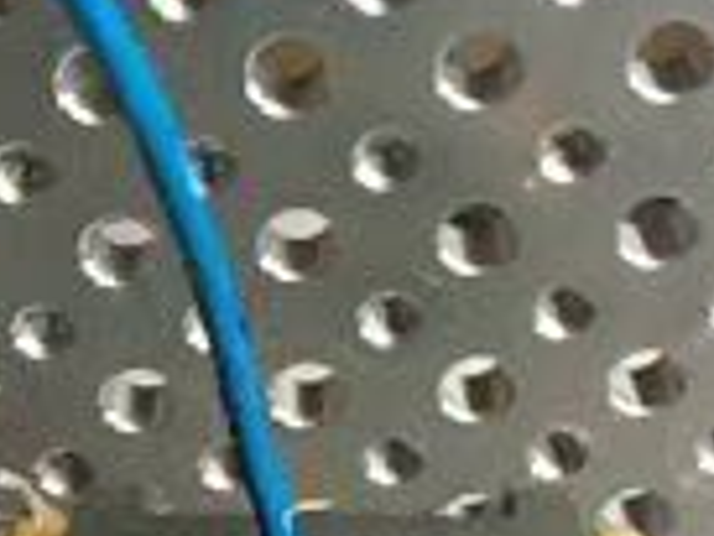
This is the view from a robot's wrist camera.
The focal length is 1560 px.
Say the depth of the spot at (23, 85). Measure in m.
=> 0.165 metres.
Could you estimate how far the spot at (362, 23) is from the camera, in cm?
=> 16.3 centimetres.
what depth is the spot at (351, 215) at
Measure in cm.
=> 17.4 centimetres.
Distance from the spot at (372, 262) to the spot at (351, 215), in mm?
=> 6 millimetres.
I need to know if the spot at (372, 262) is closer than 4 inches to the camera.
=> Nope.
